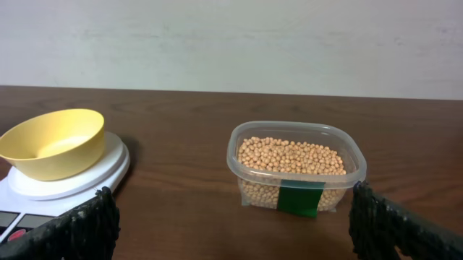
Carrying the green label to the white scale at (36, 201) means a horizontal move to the left in the frame.
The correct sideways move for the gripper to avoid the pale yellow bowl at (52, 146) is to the right.
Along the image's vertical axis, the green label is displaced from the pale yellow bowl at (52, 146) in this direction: down.
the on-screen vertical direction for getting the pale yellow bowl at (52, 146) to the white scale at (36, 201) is down
